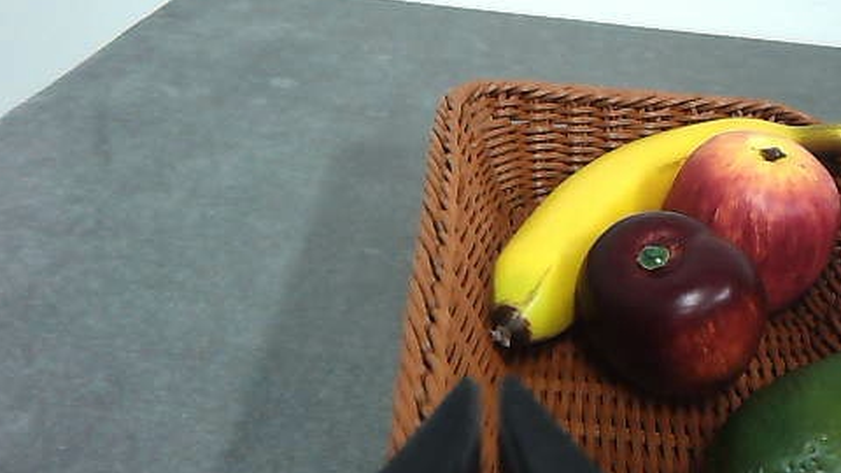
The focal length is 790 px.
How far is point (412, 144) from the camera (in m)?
0.475
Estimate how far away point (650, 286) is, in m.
0.261
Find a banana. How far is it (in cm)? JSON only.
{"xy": [629, 177], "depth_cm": 34.9}
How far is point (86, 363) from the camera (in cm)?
29.3
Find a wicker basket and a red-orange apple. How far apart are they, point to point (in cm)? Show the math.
Wicker basket: pixel (508, 139), depth ~ 40.3 cm
Red-orange apple: pixel (754, 186), depth ~ 31.3 cm
Offset in the image plane ~ 9.8 cm
Depth offset = 40.3 - 31.3 = 9.0 cm
Straight-line distance = sqrt(offset in the image plane**2 + depth offset**2) = sqrt(9.8**2 + 9.0**2) = 13.3 cm
